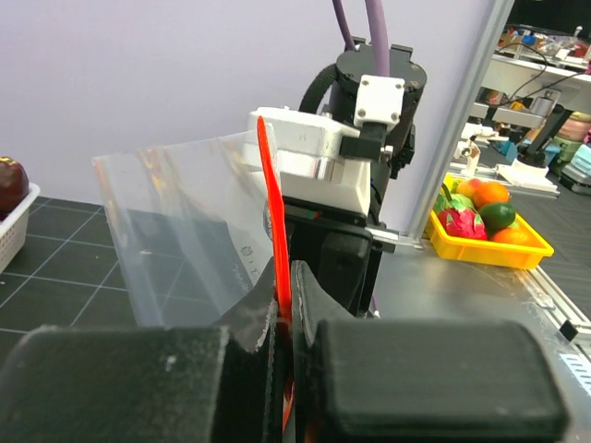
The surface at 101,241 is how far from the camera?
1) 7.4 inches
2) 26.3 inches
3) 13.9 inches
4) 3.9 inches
2
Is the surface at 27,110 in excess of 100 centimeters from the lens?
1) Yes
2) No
2
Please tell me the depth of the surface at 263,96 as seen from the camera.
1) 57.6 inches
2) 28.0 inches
2
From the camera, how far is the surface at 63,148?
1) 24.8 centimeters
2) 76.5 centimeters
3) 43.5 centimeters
2
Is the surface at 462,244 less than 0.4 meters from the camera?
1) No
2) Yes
1
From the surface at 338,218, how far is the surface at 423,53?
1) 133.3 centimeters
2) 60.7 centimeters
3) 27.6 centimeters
2
